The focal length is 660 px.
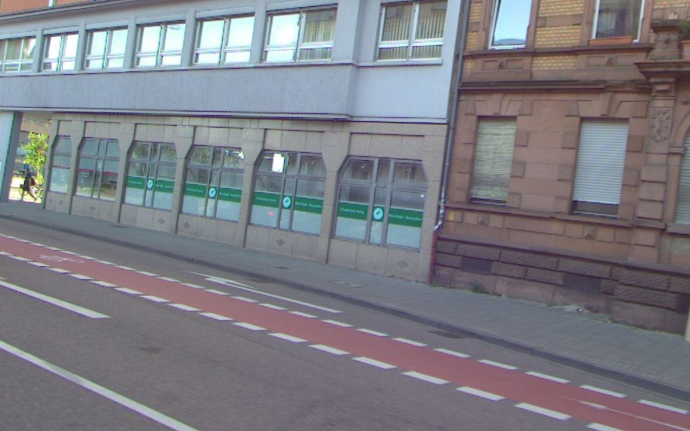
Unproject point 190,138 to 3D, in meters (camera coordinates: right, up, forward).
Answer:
(-5.24, 2.51, 22.98)

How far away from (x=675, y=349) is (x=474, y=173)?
6.93 metres

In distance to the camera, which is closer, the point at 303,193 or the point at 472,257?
the point at 472,257

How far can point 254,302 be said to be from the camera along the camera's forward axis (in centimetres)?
1174

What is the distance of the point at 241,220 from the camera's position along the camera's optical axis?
69.0 ft

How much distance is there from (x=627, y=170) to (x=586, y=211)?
62.9 inches

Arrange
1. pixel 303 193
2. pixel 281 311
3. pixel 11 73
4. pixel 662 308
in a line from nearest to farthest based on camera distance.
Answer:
pixel 281 311 → pixel 662 308 → pixel 303 193 → pixel 11 73

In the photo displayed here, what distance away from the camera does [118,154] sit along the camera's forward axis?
25.8m

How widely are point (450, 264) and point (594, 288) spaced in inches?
140

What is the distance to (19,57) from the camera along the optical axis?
1210 inches

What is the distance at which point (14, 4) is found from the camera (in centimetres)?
3168

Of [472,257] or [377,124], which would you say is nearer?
[472,257]

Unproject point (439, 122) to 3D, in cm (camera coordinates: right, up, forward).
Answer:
(242, 228, 1675)

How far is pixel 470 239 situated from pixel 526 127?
289cm

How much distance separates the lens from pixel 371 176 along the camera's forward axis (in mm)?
18842

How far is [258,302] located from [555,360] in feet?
16.9

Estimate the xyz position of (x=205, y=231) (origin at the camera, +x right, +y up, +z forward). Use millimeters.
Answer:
(-4564, -517, 22226)

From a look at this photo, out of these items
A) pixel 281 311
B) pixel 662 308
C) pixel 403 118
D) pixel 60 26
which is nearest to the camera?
pixel 281 311

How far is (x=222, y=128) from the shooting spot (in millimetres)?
22009

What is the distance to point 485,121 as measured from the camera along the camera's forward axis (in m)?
16.3

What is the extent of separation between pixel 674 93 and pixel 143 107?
17947mm

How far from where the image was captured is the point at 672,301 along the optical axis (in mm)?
11917

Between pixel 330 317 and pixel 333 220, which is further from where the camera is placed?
pixel 333 220
